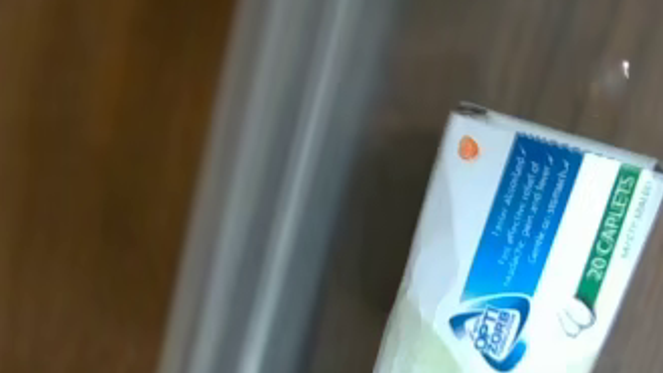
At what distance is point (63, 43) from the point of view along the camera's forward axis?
18.7 centimetres

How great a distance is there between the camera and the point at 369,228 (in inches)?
7.13

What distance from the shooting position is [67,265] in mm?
197

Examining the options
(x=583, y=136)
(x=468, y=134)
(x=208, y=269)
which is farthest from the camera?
(x=208, y=269)

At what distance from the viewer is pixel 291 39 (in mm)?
177

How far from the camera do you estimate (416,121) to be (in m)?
0.175

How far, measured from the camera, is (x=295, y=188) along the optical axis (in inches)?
7.19

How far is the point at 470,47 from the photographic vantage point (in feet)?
0.557

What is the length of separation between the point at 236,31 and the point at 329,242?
6.3cm

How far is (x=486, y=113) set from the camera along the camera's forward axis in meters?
0.140

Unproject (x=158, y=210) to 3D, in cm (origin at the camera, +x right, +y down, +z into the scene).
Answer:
(-5.0, 0.7, 19.0)

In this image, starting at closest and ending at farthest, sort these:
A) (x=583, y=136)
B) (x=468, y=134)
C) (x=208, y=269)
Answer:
(x=468, y=134) < (x=583, y=136) < (x=208, y=269)

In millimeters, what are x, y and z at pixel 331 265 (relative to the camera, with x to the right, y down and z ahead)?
(0, 22, 184)

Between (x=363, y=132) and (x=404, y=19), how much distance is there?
31 millimetres

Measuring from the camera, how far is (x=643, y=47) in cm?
16.4

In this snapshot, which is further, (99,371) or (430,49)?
(99,371)

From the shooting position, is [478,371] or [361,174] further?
[361,174]

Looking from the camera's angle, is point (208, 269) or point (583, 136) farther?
point (208, 269)

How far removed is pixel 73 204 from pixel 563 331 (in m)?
0.139

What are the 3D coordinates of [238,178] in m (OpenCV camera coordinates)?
(-0.026, -0.002, 0.185)

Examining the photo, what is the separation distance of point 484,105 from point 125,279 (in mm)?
114

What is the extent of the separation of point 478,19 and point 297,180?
2.54 inches
